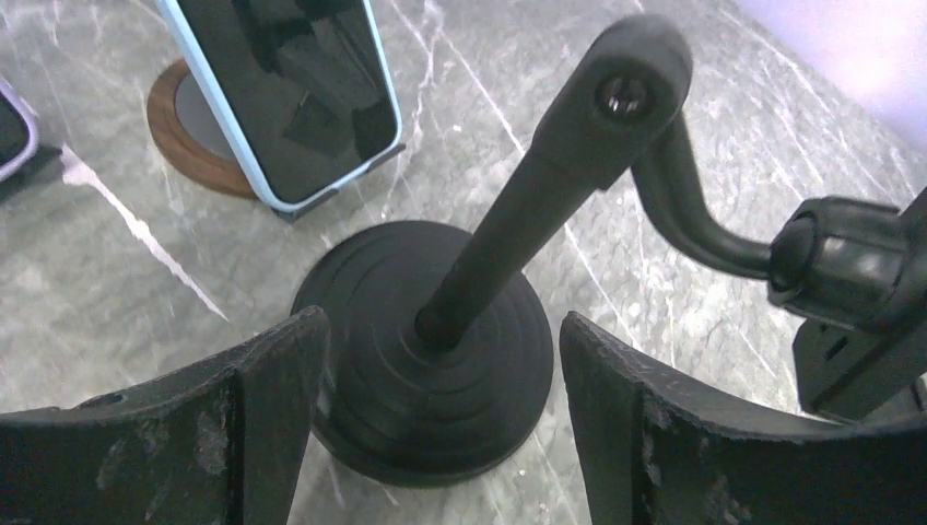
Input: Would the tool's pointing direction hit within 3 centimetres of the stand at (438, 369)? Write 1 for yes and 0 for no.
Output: 0
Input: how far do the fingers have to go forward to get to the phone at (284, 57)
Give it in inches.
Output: 3.5 inches or so.
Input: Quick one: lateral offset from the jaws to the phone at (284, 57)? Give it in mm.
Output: My estimate is 61 millimetres to the left.
